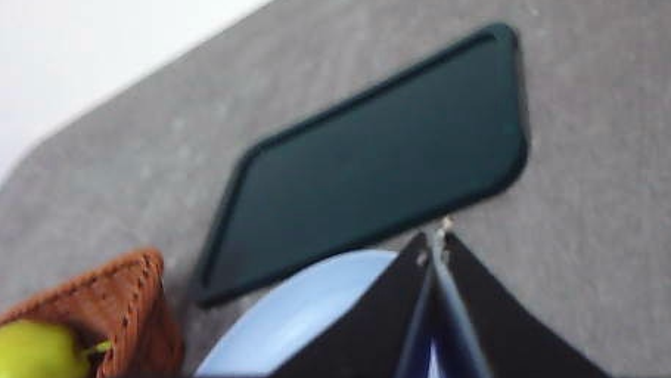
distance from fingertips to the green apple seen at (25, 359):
16.4 in
